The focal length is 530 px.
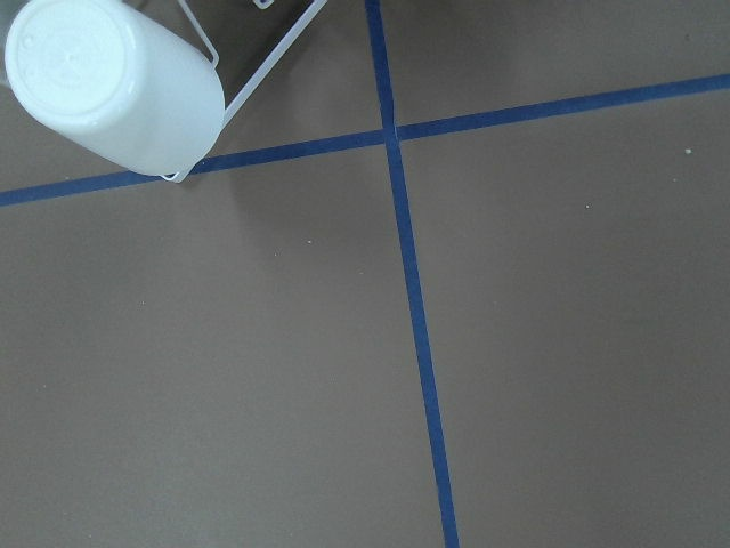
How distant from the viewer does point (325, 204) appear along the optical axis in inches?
14.98

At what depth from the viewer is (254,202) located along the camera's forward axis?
1.255 ft

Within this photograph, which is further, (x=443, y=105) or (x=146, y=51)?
(x=443, y=105)

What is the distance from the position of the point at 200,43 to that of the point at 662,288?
37.0 centimetres

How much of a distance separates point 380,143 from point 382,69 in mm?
52

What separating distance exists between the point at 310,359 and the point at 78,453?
19.0 centimetres

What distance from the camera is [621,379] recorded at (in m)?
0.376

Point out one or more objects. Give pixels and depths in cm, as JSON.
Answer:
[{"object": "white cup", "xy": [114, 86], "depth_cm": 21.2}]

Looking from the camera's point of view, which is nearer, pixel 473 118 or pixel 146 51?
pixel 146 51

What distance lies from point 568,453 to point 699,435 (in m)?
0.093

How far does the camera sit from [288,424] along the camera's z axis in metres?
0.389

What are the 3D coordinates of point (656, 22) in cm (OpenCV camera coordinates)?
(20.1, -17.6, 36.5)

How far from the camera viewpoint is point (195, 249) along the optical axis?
386 millimetres

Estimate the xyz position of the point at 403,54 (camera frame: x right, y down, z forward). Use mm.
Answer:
(26, -157, 373)

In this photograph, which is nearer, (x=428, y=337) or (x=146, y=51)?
(x=146, y=51)

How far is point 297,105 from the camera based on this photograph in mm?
378

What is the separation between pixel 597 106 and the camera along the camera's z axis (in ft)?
1.207

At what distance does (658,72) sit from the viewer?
366 millimetres
